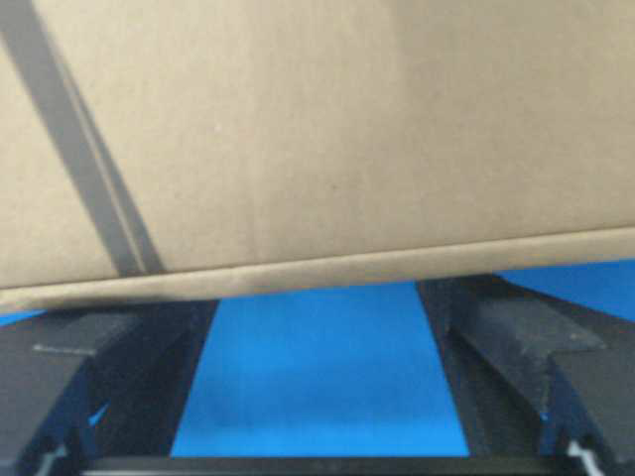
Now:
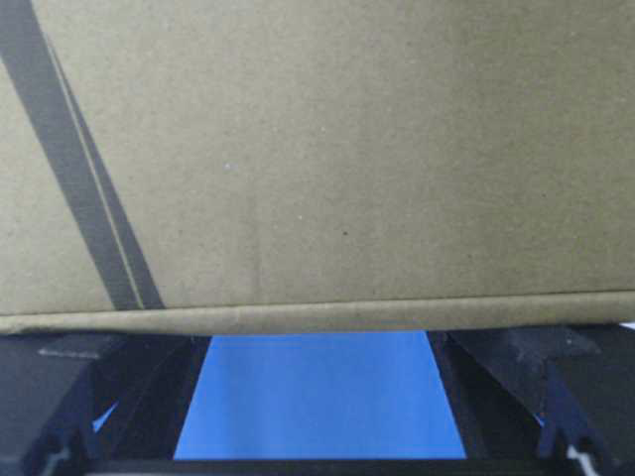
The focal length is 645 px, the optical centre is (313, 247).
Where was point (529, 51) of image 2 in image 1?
out of view
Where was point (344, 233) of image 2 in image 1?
moved
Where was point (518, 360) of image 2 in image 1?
on the gripper
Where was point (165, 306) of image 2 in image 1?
moved
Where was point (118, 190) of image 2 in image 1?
moved
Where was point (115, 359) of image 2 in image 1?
on the gripper
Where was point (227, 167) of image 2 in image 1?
moved
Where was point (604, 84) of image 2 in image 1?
out of view
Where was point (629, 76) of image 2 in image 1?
out of view
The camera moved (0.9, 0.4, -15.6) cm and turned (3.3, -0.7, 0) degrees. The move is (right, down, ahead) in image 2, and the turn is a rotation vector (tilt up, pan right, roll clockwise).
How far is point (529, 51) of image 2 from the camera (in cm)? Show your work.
Same point in image 1: out of view, so can't triangulate
Depth ≈ 8.6 cm
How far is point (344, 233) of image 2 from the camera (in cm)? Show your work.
Same point in image 1: it moved, so can't triangulate
Depth ≈ 9.6 cm
